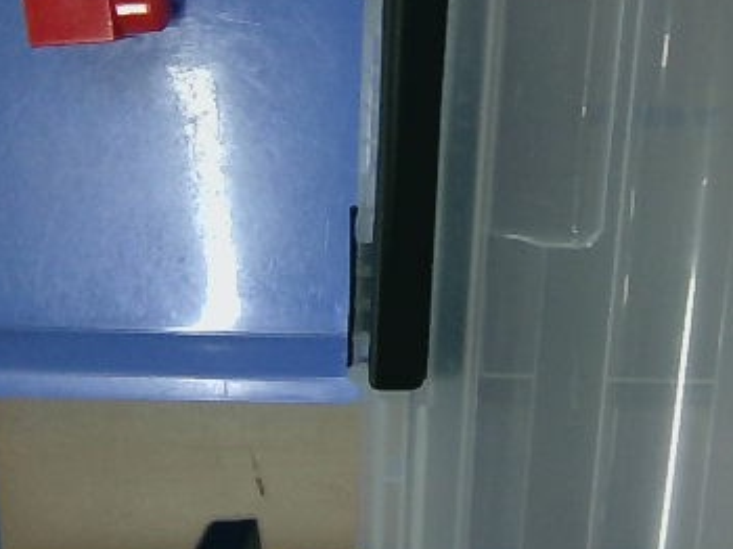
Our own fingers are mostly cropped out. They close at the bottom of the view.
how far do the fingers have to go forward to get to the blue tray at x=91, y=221 30.7 centimeters
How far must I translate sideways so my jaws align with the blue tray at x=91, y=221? 20.4 centimeters to the left
